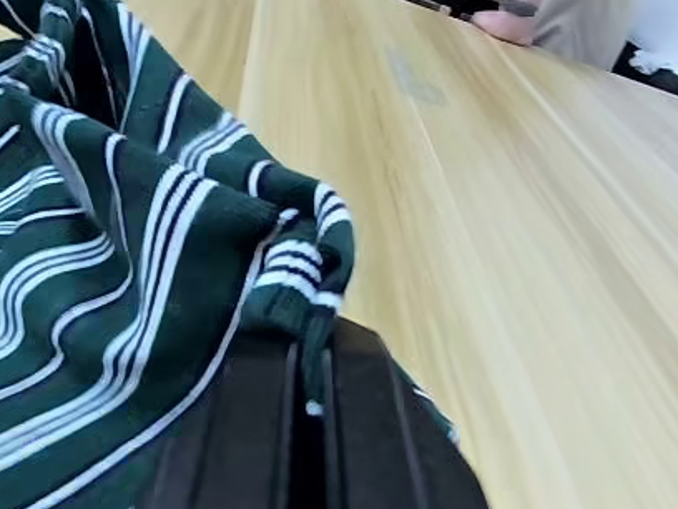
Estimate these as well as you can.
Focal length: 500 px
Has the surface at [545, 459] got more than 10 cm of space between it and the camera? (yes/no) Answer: yes
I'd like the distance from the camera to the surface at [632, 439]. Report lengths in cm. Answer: about 24.2 cm
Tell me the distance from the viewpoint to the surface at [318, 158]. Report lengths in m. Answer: about 0.356 m
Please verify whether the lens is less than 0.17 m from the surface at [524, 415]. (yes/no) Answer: no
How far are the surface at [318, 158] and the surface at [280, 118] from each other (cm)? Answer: about 5.2 cm
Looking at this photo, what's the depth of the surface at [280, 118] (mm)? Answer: about 381 mm
